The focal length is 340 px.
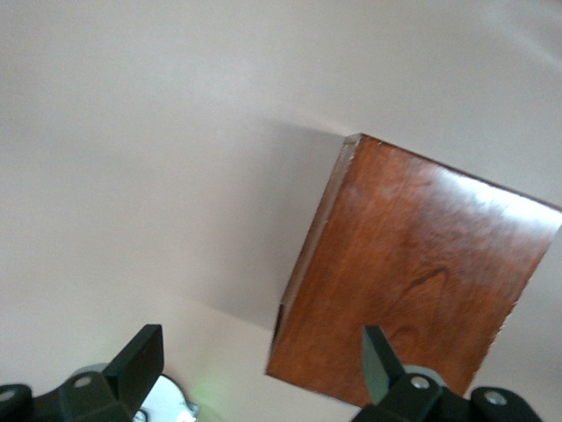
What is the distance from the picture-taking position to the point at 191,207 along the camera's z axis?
0.650 m

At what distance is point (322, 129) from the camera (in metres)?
0.601

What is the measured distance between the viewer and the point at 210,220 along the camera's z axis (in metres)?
0.651

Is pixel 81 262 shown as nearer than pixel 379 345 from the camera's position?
No

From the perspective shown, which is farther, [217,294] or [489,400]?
[217,294]

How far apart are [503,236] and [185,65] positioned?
0.560 meters

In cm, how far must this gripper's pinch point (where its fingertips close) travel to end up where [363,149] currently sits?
28.8

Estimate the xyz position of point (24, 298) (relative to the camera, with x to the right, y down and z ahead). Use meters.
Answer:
(-0.554, 0.178, 0.720)

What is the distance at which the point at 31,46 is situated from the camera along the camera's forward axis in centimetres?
61.7

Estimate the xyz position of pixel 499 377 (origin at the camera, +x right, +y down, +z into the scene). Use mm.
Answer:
(424, 320, 664)

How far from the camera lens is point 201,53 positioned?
0.594 metres

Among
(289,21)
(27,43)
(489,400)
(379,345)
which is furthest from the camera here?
(27,43)

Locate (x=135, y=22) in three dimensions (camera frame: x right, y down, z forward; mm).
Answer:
(-261, -338, 594)

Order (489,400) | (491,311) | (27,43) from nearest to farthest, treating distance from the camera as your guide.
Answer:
(489,400) < (491,311) < (27,43)

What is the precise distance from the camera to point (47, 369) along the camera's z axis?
2.463 feet

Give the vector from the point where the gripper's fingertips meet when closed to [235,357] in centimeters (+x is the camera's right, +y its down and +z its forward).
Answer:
(-9.0, 23.4, 54.1)

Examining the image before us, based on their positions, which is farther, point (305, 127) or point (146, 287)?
point (146, 287)

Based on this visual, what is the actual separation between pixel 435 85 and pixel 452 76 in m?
0.030

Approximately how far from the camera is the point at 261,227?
645mm

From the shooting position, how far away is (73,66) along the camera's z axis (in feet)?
2.027

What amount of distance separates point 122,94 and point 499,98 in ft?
2.168

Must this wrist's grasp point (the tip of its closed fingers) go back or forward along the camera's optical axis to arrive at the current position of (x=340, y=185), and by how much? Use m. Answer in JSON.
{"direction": "forward", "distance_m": 0.247}

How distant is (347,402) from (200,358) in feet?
1.200

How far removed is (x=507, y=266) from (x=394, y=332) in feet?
0.518

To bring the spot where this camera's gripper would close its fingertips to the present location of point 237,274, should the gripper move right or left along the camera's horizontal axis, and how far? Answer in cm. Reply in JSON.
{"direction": "left", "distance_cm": 8.0}

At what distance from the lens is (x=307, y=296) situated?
43.8 cm

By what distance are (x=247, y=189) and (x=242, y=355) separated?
0.346m
